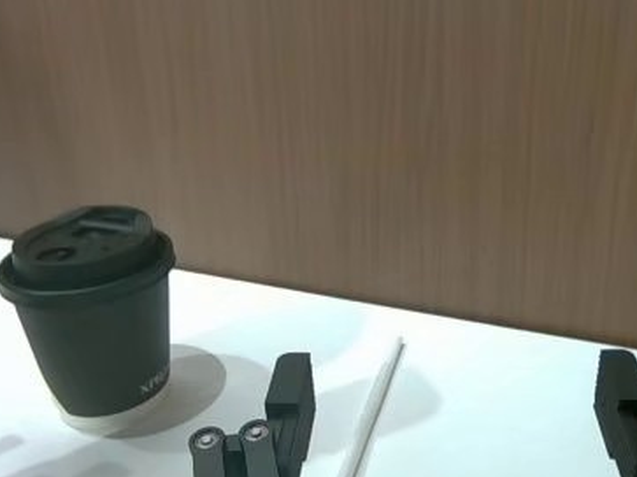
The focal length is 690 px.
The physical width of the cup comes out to 7.4 centimeters.
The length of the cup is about 12.0 centimeters.
